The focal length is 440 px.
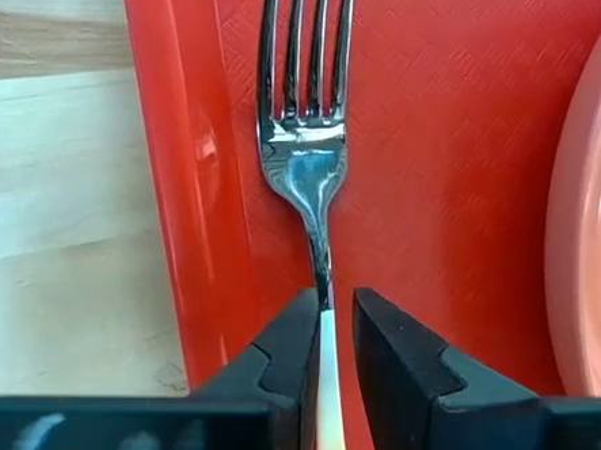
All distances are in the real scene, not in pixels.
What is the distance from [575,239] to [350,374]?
76mm

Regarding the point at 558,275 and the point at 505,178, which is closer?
the point at 558,275

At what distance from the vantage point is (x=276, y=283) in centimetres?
13.0

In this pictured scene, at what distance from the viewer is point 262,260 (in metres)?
0.129

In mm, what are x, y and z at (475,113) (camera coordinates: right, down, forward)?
(58, -37, 146)

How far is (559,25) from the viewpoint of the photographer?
0.152 meters

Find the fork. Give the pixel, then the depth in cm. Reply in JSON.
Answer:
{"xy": [307, 121], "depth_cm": 12.6}

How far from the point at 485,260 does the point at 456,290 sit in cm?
1.5

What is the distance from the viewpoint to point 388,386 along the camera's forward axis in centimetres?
7.6

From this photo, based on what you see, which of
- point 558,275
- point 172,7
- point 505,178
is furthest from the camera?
point 505,178

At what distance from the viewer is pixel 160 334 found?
125 mm

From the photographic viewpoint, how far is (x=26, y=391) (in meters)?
0.116

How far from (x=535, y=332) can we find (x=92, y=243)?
15.1 cm

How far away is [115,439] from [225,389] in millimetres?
24

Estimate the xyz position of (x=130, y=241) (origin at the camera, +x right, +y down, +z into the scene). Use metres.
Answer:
(-0.047, 0.005, 0.121)

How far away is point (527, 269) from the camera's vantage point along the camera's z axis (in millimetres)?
156

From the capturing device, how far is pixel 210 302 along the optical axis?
10.9cm

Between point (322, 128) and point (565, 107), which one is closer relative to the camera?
point (322, 128)
